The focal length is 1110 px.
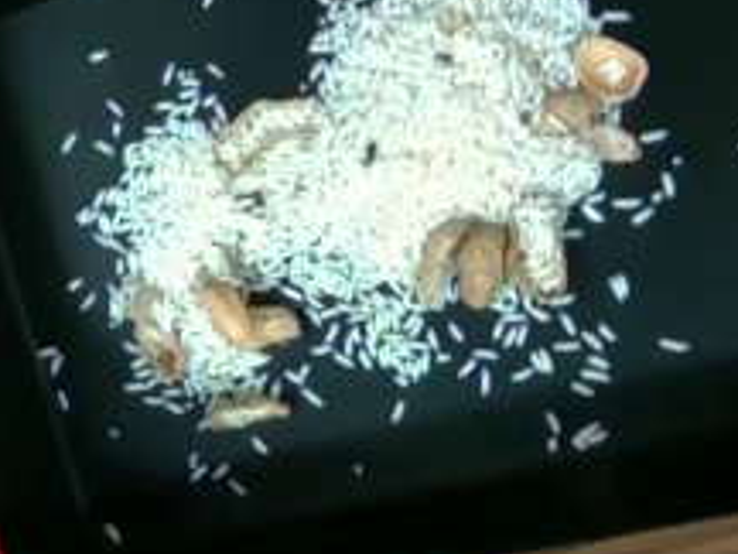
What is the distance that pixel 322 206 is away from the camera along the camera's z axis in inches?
12.25

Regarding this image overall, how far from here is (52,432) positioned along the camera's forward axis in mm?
329

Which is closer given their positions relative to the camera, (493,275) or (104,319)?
(493,275)

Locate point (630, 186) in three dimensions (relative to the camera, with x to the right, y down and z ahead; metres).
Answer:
(0.065, -0.023, 0.305)

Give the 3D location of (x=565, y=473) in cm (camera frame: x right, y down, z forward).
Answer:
(5.1, 5.4, 31.7)

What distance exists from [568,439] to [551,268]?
49 millimetres

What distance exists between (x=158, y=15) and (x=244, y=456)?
0.428 feet

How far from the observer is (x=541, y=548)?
0.287m

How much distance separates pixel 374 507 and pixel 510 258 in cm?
8.1

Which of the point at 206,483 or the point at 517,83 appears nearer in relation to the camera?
the point at 517,83

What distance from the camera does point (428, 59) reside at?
0.299 meters

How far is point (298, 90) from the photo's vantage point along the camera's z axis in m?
0.311

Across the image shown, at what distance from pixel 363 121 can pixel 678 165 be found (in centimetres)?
8.0

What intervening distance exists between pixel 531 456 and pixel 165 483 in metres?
0.106

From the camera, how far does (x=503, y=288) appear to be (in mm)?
312

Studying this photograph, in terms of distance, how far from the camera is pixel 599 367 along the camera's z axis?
12.33 inches

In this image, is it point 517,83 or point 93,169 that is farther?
point 93,169

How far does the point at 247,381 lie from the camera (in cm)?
32.3

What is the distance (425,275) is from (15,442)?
0.127 meters

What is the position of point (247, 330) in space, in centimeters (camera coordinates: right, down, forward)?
(-3.5, 1.5, 31.2)

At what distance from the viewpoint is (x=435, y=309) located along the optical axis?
31.4 cm
